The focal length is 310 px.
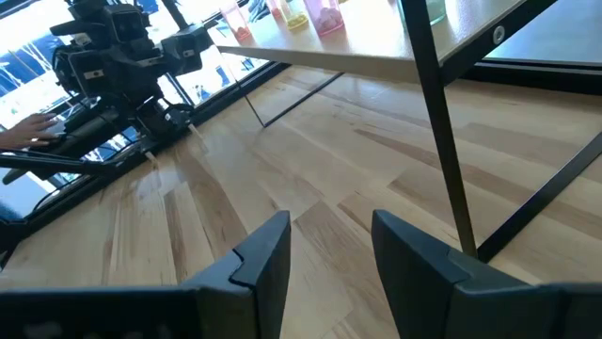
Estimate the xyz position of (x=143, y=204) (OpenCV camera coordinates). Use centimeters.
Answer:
(-26.7, 5.8, 49.3)

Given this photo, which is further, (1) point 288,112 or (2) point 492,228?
(1) point 288,112

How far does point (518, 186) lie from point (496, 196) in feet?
0.062

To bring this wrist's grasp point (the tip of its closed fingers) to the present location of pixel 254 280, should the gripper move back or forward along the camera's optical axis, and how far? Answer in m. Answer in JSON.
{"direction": "back", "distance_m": 0.050}

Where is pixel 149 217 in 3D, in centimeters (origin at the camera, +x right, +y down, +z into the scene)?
(-23.5, 7.1, 44.9)

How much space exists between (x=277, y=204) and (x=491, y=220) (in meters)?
0.206

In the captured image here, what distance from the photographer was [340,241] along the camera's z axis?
0.269 meters

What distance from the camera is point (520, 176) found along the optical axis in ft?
0.812

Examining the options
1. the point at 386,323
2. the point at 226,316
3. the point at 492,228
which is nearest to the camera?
the point at 226,316

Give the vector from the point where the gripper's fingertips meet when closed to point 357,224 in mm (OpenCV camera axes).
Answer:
(35, 32, 167)

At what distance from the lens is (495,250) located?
210 mm

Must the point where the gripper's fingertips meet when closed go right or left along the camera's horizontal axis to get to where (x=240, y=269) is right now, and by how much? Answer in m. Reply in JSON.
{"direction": "left", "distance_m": 0.025}

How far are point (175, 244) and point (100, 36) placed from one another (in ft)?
1.203

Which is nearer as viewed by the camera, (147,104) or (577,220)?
(577,220)

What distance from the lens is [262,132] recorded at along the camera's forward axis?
0.507 m

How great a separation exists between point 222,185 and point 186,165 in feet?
0.487

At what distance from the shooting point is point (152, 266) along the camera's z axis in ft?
1.160

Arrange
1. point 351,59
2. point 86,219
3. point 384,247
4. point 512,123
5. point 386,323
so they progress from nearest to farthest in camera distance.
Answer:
point 384,247, point 351,59, point 386,323, point 512,123, point 86,219

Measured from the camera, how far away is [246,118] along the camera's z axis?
1.935ft

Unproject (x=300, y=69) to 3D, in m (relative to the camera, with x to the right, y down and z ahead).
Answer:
(-0.015, -0.223, 0.679)

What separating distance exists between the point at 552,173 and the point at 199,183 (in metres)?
0.425

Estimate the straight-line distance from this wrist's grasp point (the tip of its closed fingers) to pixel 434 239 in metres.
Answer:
0.037

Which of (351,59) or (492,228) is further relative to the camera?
(492,228)

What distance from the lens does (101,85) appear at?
0.484m

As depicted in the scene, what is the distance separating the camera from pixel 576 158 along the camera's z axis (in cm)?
24.0

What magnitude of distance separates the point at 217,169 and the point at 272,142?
0.096m

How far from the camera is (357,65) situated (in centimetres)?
17.2
